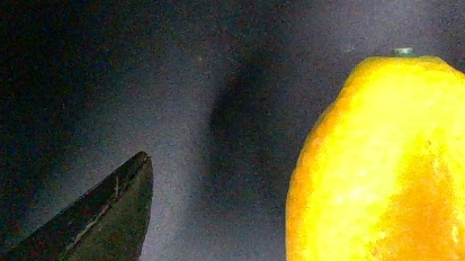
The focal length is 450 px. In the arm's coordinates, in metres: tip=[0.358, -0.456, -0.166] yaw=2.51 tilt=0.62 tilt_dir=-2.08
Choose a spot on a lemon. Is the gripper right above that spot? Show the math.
Lemon: at (423, 203)
Where the gripper would land: (335, 172)
Error right in the picture ≈ 0.015 m
Error up in the picture ≈ -0.002 m
Picture right, in the arm's axes = (cos(yaw), sin(yaw)) = (cos(2.51), sin(2.51)) = (-0.807, 0.590)
Picture up, in the arm's axes = (-sin(yaw), cos(yaw)) = (-0.590, -0.807)
Move = error right × picture right + error up × picture up = 0.015 × (-0.807, 0.590) + (-0.002) × (-0.590, -0.807) = (-0.011, 0.010) m
Target = tip + move = (0.358, -0.456) + (-0.011, 0.010) = (0.347, -0.446) m
Distance to move = √((-0.011)² + 0.010²) = 0.015 m
Lined up (within 0.02 m)? 0.015 < 0.02, so yes
